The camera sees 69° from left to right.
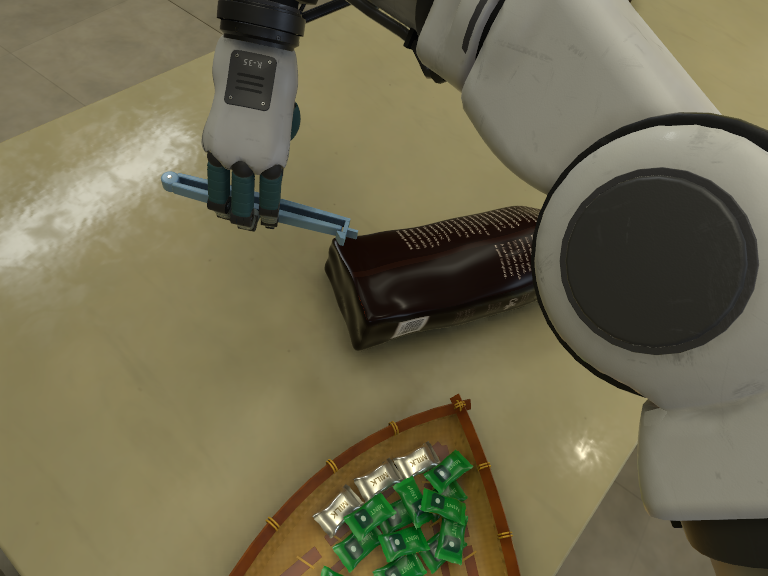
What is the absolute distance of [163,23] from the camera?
6.816 ft

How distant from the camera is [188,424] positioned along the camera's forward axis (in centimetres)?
51.7

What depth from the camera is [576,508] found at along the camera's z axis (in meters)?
0.539

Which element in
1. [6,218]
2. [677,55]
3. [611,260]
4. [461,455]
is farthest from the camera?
[677,55]

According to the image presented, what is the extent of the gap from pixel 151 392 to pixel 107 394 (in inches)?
1.52

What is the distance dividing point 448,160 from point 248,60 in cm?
40.3

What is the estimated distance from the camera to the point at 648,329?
0.631ft

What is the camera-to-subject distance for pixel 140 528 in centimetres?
46.5

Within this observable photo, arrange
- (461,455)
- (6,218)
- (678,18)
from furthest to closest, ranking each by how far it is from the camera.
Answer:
(678,18), (6,218), (461,455)

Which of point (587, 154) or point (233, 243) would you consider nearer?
point (587, 154)

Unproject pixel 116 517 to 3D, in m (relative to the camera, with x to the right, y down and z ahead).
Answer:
(-0.225, 0.193, 0.466)

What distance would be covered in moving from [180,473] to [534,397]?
0.361 metres

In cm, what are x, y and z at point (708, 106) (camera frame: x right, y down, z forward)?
(13.2, -7.4, 22.5)

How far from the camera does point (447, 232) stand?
0.611 metres

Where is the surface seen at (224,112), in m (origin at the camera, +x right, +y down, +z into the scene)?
(-0.119, -0.131, 0.413)

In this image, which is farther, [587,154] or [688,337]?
[587,154]

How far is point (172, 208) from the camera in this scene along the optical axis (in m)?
0.643

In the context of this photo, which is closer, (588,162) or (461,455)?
(588,162)

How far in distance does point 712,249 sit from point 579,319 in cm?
5.3

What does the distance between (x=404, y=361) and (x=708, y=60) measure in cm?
88.5

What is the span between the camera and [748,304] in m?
0.174

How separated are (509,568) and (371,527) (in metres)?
0.122

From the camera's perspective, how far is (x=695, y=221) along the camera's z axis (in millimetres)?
179
